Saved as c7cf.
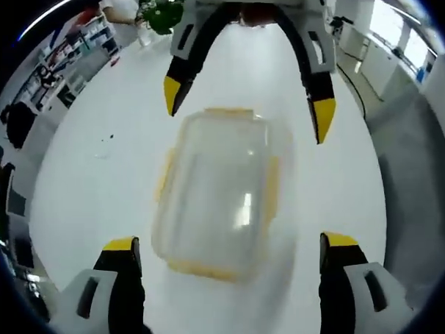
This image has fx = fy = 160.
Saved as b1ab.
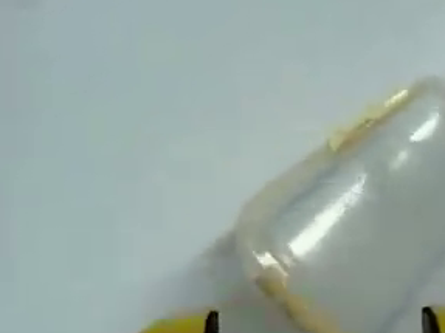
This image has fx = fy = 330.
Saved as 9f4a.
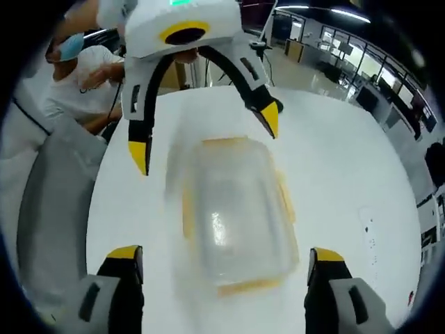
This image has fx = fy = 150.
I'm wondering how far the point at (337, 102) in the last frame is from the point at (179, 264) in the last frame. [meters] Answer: 0.75 m
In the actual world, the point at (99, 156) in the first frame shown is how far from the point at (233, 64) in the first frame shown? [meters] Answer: 0.41 m
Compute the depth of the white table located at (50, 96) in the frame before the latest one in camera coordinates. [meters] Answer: 0.22 m
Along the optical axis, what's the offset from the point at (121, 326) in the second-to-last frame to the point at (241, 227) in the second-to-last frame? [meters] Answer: 0.03 m
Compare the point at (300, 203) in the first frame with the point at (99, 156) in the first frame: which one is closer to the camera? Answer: The point at (300, 203) in the first frame
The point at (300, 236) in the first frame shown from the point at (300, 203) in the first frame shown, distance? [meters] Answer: 0.05 m
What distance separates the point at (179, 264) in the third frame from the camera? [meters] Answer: 0.18 m
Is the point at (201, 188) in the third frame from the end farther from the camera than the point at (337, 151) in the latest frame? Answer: No
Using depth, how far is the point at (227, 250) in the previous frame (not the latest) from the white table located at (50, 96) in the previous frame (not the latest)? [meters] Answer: 0.17 m
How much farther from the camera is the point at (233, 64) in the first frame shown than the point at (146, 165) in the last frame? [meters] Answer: 0.20 m
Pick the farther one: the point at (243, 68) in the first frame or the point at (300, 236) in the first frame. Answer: The point at (243, 68) in the first frame
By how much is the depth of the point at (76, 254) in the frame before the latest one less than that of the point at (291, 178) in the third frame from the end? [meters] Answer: 0.03 m
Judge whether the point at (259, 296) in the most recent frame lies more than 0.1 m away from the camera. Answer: Yes
